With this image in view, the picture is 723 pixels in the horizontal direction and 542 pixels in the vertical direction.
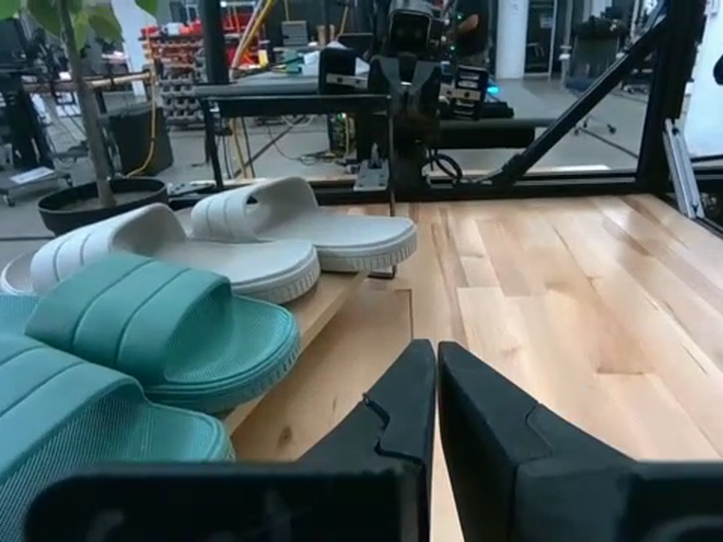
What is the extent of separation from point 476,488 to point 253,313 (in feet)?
0.744

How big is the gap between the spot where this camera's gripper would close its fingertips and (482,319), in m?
0.236

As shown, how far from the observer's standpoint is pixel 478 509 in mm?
73

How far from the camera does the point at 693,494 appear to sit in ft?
0.110

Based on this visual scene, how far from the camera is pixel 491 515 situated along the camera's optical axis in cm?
6.7

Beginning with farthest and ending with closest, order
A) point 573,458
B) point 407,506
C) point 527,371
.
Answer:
point 527,371, point 573,458, point 407,506

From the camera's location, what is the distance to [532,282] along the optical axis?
1.213ft

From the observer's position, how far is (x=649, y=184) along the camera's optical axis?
1.780 feet

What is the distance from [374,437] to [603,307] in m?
0.320

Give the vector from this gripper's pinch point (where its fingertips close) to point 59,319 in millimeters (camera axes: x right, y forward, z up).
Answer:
(-167, 141, -4)

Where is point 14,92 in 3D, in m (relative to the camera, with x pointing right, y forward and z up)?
(-2.174, 3.176, 1.120)

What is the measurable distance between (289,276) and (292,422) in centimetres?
9.5

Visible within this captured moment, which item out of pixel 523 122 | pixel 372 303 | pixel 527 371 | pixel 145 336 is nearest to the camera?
pixel 145 336

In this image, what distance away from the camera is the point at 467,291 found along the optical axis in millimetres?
367

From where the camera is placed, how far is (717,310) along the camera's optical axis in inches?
12.59

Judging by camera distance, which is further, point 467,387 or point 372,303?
point 372,303

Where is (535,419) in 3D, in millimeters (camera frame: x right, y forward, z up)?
(24, 67, -21)

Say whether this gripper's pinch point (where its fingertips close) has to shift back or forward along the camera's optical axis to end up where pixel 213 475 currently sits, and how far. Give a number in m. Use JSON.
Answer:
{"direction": "back", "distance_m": 0.073}

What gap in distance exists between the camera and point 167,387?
23.0cm

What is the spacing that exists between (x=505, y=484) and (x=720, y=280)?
0.386 meters

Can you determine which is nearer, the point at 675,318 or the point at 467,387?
the point at 467,387

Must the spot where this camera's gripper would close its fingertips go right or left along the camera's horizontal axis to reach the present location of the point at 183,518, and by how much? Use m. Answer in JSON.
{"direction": "left", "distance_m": 0.030}

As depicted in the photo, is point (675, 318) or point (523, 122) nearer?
point (675, 318)

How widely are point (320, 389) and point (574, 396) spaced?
147 millimetres

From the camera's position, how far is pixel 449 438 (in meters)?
0.087

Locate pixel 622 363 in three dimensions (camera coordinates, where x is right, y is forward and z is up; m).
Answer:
(0.159, 0.287, -0.056)
